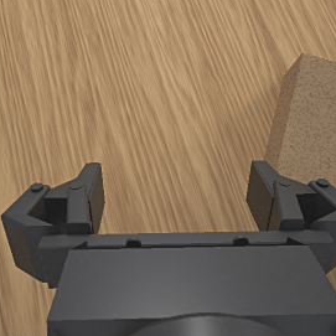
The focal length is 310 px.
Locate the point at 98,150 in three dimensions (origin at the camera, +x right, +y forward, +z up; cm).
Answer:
(-4.2, 18.9, 1.1)

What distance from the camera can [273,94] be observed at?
201 millimetres

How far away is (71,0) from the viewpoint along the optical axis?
0.210 meters

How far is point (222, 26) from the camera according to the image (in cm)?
21.0

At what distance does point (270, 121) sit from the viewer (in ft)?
0.647

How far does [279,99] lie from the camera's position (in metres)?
0.196

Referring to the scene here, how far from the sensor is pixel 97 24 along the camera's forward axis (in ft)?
0.680

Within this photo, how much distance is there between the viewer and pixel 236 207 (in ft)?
0.609

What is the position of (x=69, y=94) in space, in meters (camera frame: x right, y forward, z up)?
(-0.062, 0.196, 0.047)

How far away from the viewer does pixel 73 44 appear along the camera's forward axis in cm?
20.4

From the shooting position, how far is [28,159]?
0.187 meters
